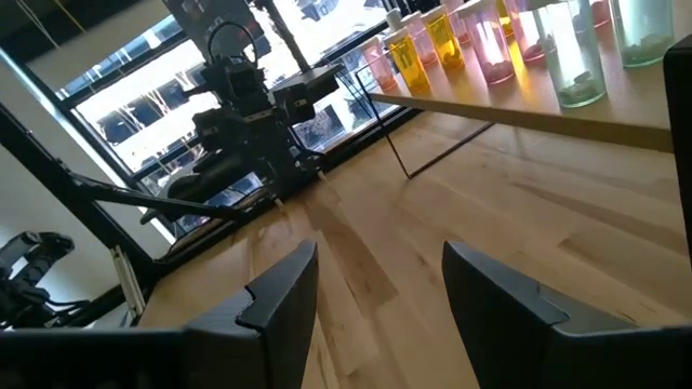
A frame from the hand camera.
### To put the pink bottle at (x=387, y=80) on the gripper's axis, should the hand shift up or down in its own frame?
It's up in the gripper's frame.

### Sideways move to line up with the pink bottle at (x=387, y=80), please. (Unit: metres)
That's 0.033m right.

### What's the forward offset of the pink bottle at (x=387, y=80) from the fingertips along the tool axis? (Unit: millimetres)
Approximately 383mm.

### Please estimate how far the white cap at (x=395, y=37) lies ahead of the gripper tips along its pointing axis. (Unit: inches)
Roughly 10.8in ahead of the tips.

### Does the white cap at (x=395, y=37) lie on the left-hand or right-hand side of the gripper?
right

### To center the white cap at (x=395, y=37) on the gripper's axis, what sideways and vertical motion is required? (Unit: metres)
Shift 0.030m right and 0.080m up.

